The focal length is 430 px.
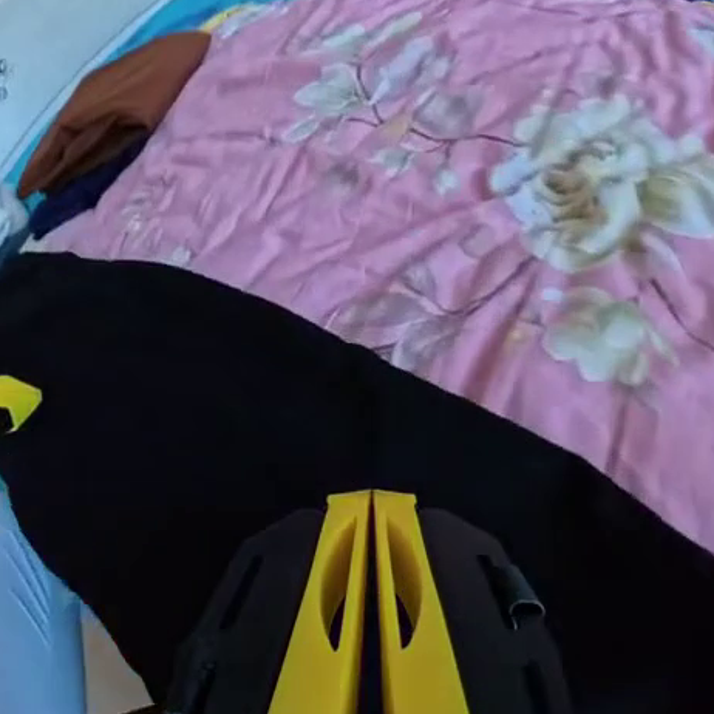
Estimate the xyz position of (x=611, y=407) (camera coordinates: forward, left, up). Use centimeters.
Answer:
(23.5, -15.1, -2.2)

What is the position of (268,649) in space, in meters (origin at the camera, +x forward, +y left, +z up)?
(0.063, 0.016, -0.050)

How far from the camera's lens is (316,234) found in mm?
407

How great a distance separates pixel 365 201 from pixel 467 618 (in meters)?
0.39

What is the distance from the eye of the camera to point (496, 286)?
12.18 inches

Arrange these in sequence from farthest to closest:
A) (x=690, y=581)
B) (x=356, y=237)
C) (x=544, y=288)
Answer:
1. (x=356, y=237)
2. (x=544, y=288)
3. (x=690, y=581)

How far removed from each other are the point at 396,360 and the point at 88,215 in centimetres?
64.9

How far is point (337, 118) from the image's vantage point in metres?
0.48

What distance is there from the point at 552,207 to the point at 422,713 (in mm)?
357

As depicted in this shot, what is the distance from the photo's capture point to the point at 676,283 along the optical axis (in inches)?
10.08

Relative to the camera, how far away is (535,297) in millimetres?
292

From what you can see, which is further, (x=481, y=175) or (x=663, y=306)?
(x=481, y=175)

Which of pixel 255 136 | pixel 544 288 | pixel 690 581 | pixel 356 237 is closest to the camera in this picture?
pixel 690 581

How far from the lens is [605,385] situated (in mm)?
242

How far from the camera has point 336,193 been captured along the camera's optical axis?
0.42 metres

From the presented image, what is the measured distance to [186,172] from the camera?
21.82 inches

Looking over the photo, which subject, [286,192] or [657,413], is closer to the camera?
[657,413]

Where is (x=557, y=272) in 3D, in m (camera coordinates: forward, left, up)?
(0.296, -0.140, 0.066)

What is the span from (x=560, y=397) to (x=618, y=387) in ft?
0.12

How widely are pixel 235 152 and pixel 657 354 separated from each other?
0.51 metres

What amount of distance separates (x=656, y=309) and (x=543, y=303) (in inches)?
3.03

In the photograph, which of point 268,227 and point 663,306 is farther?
point 268,227

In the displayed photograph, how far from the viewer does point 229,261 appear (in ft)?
1.43
